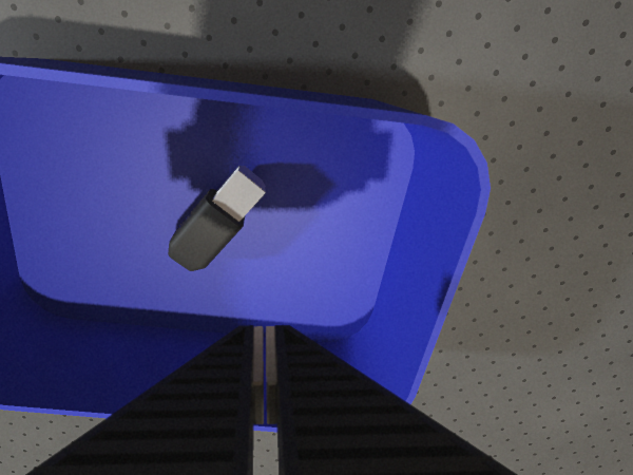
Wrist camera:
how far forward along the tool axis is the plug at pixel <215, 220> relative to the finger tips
5.9 cm.

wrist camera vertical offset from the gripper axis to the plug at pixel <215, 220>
Up by 1.1 cm.

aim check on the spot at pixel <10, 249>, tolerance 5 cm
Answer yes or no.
No.

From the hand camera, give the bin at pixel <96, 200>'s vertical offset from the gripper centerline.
Up by 1.3 cm.

